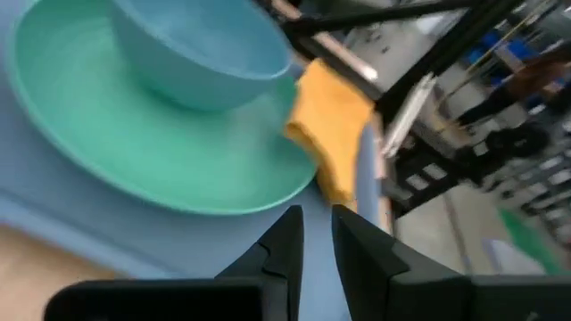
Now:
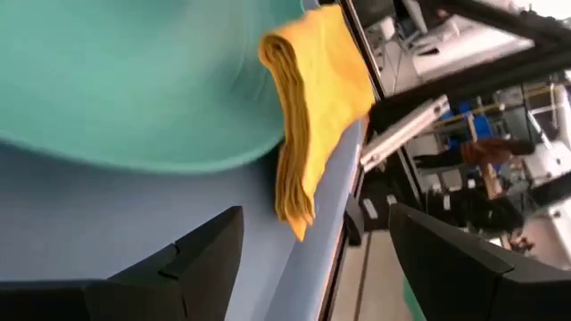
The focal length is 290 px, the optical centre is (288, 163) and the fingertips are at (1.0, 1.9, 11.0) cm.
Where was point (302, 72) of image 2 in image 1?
[312, 130]
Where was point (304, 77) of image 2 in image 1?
[314, 132]
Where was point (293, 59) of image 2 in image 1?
[304, 127]
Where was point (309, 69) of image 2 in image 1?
[315, 122]
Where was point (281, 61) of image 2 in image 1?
[297, 132]
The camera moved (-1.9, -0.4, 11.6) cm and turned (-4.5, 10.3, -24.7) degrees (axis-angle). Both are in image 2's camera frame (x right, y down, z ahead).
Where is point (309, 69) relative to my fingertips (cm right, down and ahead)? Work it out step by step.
In image 1: (315, 122)
Lens distortion: small
Corrected for the turn = (315, 122) rotated by (4.5, -10.3, 24.7) degrees = (284, 104)
Shift in y = 104 - 69 = 35 px
Pixels from centre = 104 - 163 = -59 px
Depth = (focal length * move down - pixels from centre * move ahead) / shift = (290 * (-0.4) - (-59) * 11.6) / 35 = (-116 - (-684.4)) / 35 = 568.4 / 35 = 16.2 cm
Right of the camera = (x - centre x) * depth / focal length = (309 - 288) * 16.2 / 290 = 1.2 cm
Down from the camera = (y - centre y) * depth / focal length = (69 - 163) * 16.2 / 290 = -5.3 cm
Offset = (right, down, depth) - fingertips = (1.2, -5.3, 16.2) - (1.0, 1.9, 11.0) = (0.2, -7.2, 5.2) cm
Is that point where the fingertips would close? no
